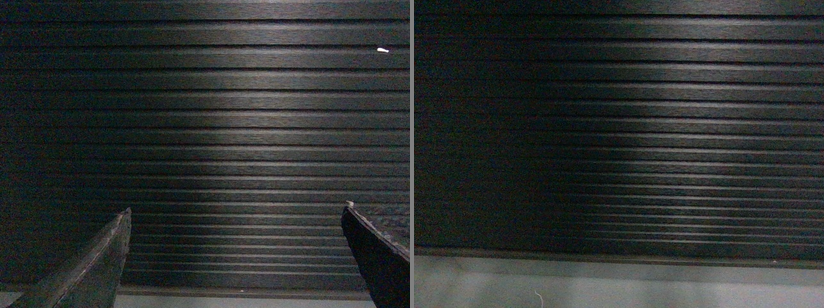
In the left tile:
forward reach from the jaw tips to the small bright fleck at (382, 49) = 8.2in
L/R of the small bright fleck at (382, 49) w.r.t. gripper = right
